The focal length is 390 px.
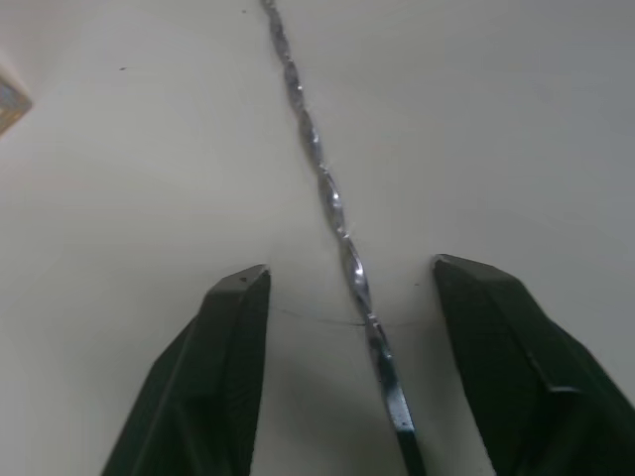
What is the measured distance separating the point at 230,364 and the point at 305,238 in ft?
0.169

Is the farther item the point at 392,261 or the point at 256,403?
the point at 392,261

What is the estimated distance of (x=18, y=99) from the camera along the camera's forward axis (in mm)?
137

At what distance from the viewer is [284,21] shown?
136 mm

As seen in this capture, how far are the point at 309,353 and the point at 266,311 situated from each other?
1.7 centimetres

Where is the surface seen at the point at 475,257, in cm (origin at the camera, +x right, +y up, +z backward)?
(4.1, -0.5, -10.2)

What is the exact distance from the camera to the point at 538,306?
0.219ft

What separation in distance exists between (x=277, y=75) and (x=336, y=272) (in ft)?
0.227

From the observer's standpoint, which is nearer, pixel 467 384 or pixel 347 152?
pixel 467 384

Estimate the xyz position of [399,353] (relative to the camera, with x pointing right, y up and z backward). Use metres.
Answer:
(0.020, -0.028, -0.096)

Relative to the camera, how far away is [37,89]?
0.469ft

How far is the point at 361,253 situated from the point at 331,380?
0.033 meters

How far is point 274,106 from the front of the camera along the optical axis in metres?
0.124

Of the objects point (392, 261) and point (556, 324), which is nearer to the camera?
point (556, 324)

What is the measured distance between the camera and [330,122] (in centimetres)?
12.0

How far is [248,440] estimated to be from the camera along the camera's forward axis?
0.071 meters

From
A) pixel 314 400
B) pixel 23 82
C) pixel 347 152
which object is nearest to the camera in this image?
pixel 314 400

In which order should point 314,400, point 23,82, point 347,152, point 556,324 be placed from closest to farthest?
point 556,324
point 314,400
point 347,152
point 23,82

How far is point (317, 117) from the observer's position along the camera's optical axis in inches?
4.76

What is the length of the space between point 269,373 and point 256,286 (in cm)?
2.7

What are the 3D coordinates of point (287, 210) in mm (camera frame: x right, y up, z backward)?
(-9, 8, -112)

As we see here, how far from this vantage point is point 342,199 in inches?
4.38
